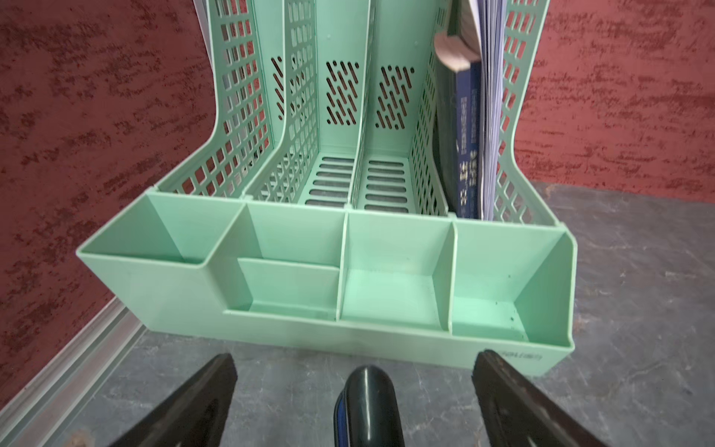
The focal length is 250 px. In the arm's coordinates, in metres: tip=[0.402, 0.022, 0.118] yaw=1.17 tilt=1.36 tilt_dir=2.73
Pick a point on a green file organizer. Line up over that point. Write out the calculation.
Green file organizer: pixel (271, 333)
Spot straight below the gripper: (350, 410)
Offset right in the picture ≈ -0.061 m
Offset up in the picture ≈ 0.057 m
Picture right, in the arm's axes = (cos(yaw), sin(yaw)) = (cos(1.17), sin(1.17)) = (0.390, 0.921)
Picture up, in the arm's axes = (-sin(yaw), cos(yaw)) = (-0.921, 0.390)
Move = offset right × picture right + offset up × picture up = -0.061 × (0.390, 0.921) + 0.057 × (-0.921, 0.390) = (-0.076, -0.034) m
New position = tip + move = (0.402, 0.022) + (-0.076, -0.034) = (0.326, -0.012) m
Distance to move = √((-0.076)² + (-0.034)²) = 0.083 m
Lined up to begin with (within 0.02 m)? 0.083 ≥ 0.02, so no
